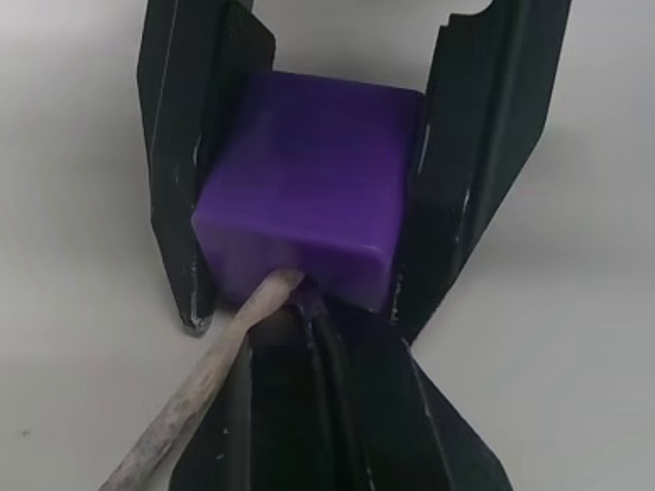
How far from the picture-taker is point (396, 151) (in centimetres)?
10.2

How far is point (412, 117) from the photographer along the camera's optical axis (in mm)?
106

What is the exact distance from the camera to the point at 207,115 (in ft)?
0.324

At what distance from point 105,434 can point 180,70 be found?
0.057 metres

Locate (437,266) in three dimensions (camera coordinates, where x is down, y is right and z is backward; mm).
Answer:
(3, 15, -97)

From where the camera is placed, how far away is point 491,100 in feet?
0.307

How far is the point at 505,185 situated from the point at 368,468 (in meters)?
0.051

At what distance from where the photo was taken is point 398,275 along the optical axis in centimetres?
9.9

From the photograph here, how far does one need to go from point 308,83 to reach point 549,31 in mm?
36

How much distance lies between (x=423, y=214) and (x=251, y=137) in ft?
0.095

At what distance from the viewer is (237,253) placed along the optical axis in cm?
9.9

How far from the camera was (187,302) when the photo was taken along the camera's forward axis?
0.346ft

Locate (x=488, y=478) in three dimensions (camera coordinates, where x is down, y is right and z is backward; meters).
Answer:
(0.022, 0.015, -0.065)

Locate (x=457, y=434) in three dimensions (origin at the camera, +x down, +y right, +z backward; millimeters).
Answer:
(19, 13, -68)

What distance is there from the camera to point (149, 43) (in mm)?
100

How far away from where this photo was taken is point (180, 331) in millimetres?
111

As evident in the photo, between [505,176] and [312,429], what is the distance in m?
0.049

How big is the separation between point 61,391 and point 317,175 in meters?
0.054
